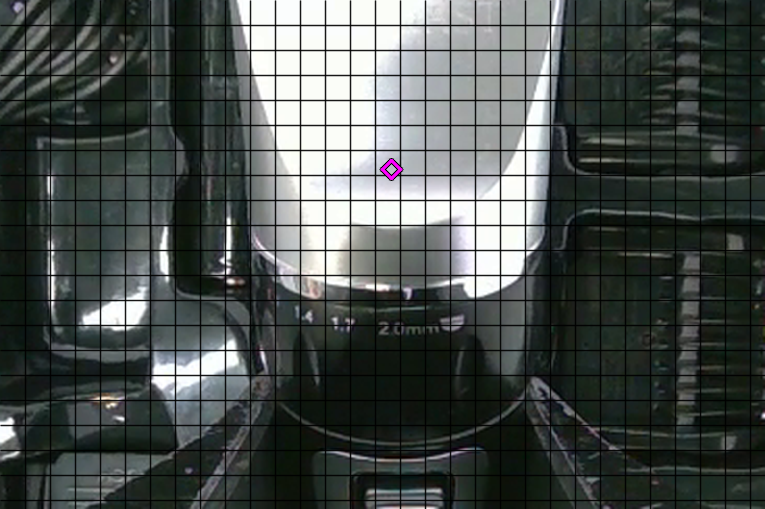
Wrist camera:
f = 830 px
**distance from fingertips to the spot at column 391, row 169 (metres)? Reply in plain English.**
Distance from the fingertips to the spot at column 391, row 169: 0.061 m.

